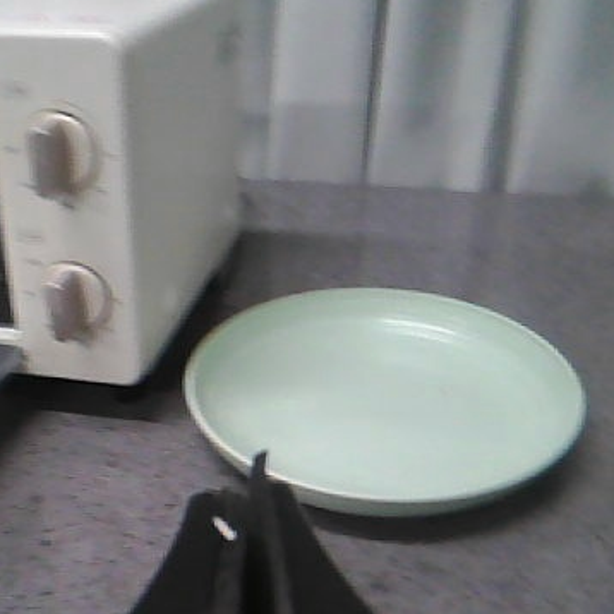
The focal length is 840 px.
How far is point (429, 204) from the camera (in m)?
0.714
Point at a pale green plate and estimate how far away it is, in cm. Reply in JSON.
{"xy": [391, 402], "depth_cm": 45.1}
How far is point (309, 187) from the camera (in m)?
0.761
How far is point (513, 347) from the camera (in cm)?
46.7
